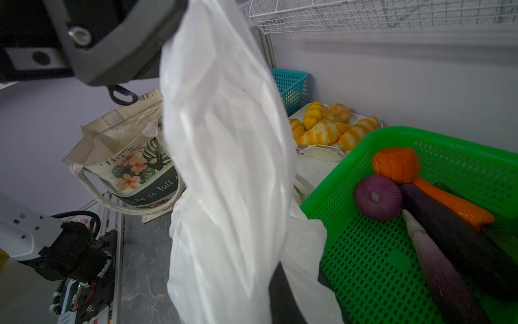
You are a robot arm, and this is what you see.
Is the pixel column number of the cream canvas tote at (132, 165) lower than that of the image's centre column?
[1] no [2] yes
2
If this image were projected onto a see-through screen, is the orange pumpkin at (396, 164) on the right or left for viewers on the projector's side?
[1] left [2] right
2
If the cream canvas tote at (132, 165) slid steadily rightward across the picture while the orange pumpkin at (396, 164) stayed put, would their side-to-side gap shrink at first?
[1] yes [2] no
1
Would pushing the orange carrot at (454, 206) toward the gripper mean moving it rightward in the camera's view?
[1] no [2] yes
1
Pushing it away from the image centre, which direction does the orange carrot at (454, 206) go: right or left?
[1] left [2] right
2
